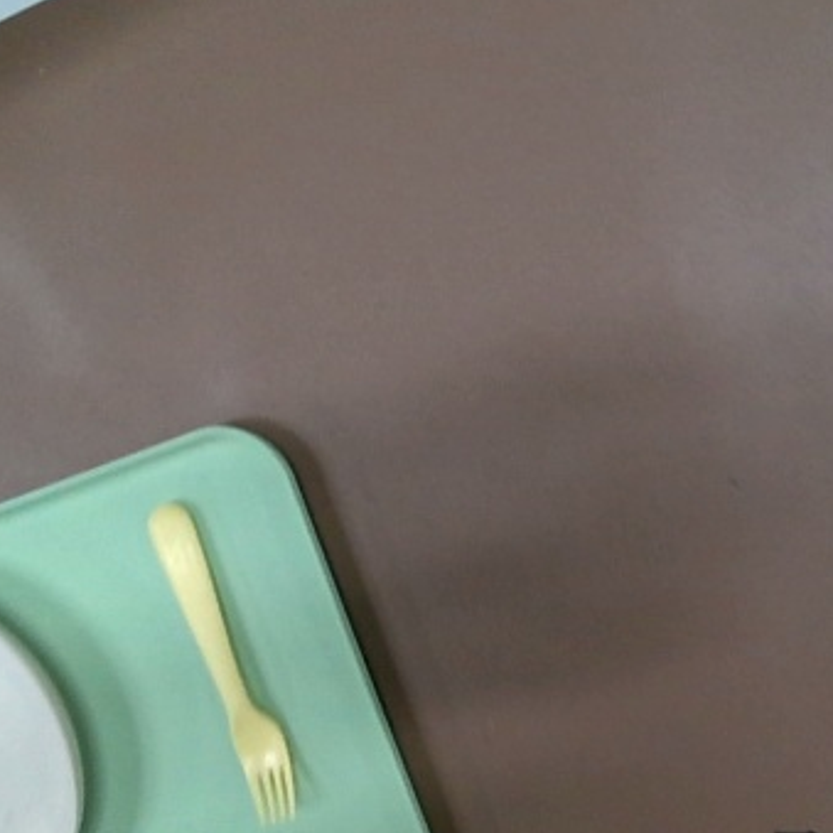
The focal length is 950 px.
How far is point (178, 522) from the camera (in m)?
0.441
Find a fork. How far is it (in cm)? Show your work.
Pixel: (259, 738)
Edge pixels: (166, 503), (287, 817)
Size in pixels = √((287 - 166)² + (817 - 503)²) = 337 px
True size ≈ 16.2 cm
Depth = focal length × true size / size in pixels = 950 × 16.2 / 337 = 45.7 cm
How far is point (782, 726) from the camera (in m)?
0.407
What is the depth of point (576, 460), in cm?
40.3
